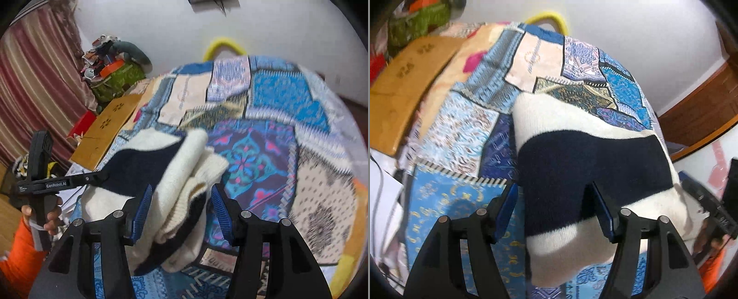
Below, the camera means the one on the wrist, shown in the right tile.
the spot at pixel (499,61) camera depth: 0.320 m.
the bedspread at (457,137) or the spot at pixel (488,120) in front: The bedspread at (457,137).
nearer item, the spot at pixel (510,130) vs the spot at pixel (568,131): The spot at pixel (568,131).
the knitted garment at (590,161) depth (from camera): 0.142 m.
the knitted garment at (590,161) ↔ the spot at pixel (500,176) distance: 0.126 m.
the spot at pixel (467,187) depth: 0.176 m.
